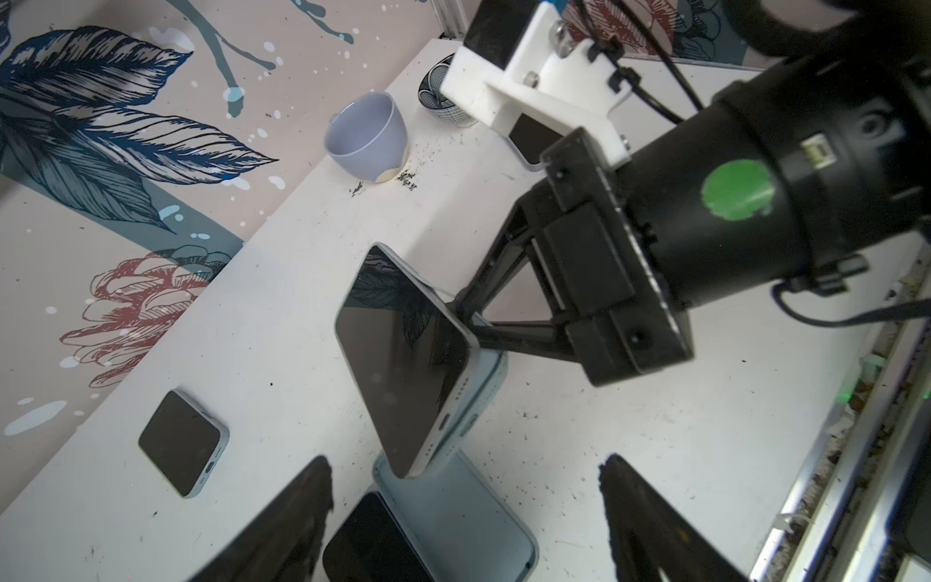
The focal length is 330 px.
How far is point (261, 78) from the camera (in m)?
0.513
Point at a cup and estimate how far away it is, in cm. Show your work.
Pixel: (376, 116)
Endpoints: (347, 106), (392, 177)
Size in pixels = sqrt((392 - 347)**2 + (177 - 106)**2) = 84 px
Actual size ~ 12.3 cm
Depth = focal length * actual size / size in pixels = 330 * 12.3 / 84 = 48.3 cm
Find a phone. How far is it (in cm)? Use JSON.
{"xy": [182, 439], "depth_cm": 40.6}
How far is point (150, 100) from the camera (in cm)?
44.1
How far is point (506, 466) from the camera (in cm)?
27.5
